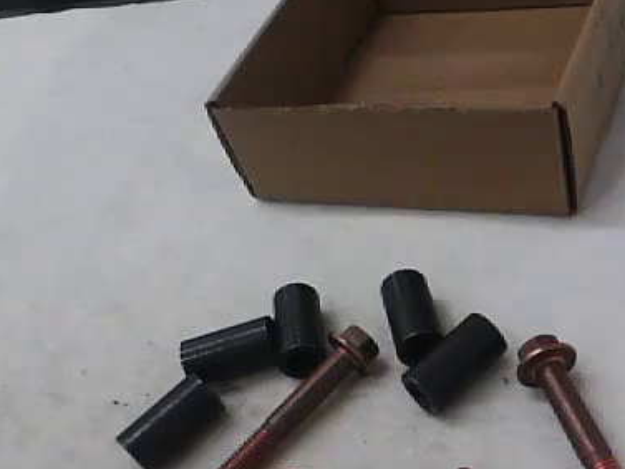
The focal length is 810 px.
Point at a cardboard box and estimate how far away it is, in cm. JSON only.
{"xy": [395, 110], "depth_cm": 29.4}
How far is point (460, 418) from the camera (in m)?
0.270
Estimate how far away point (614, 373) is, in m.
0.273
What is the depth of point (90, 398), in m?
0.320
